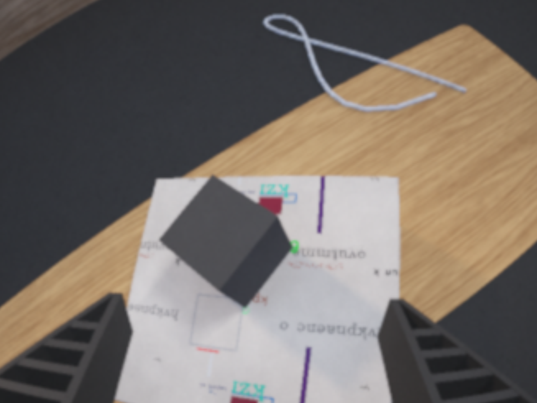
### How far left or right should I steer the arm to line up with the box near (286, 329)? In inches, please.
The left/right gap between the gripper fingers and the box near (286, 329) measures 0.6 in to the right.

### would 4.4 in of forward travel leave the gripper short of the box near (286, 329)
No

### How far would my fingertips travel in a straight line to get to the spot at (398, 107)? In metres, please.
Measured from the fingertips, the spot at (398, 107) is 0.268 m away.

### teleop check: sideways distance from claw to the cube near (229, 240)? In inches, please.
The left/right displacement of the cube near (229, 240) relative to the tool tip is 0.5 in to the left.

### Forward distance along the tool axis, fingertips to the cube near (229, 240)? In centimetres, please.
In the pointing direction, the distance still to close between the jaws and the cube near (229, 240) is 7.6 cm.

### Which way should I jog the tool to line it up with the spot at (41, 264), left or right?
The lateral correction needed for the spot at (41, 264) is to the left.

